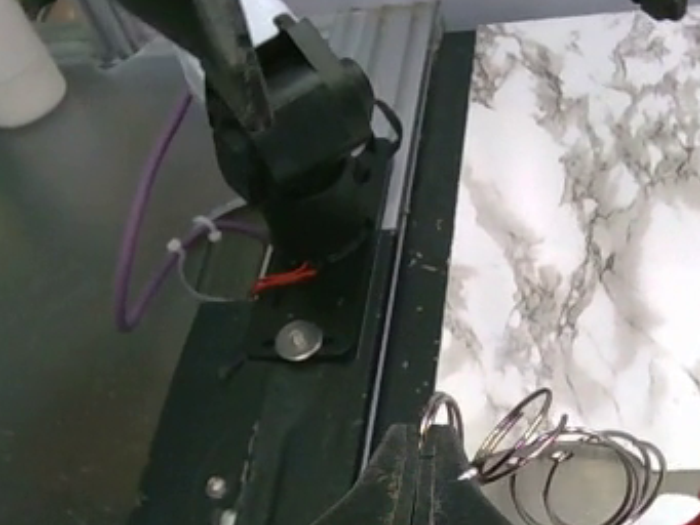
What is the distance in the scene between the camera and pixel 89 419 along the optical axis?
0.504 metres

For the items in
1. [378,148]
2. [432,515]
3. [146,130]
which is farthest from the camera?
[146,130]

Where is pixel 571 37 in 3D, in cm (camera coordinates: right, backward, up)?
(18.1, -65.5, 18.3)

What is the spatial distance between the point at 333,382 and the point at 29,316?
0.773ft

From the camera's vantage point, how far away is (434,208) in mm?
562

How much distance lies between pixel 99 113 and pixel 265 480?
0.421m

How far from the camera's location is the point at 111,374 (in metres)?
0.525

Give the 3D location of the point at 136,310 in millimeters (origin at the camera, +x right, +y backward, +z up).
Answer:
(-139, -554, -33)

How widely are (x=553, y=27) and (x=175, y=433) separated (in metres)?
0.444

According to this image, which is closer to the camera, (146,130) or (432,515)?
(432,515)

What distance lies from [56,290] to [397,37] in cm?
34.8

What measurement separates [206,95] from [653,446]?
301 millimetres

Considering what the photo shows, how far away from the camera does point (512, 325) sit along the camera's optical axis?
0.472 meters

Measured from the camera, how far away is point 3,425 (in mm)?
519

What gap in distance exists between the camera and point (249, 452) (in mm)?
455

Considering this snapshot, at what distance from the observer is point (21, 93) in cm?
73.6

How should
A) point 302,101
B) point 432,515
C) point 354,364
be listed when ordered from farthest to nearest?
point 354,364 → point 302,101 → point 432,515

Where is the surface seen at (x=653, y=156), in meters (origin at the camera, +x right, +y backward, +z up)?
(0.208, -0.539, 0.073)

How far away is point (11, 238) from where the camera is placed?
64.8 centimetres

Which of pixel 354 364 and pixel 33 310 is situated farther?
pixel 33 310

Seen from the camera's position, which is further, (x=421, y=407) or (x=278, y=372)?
(x=278, y=372)

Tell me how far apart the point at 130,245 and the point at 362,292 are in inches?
7.23

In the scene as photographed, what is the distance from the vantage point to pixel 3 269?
2.050 feet
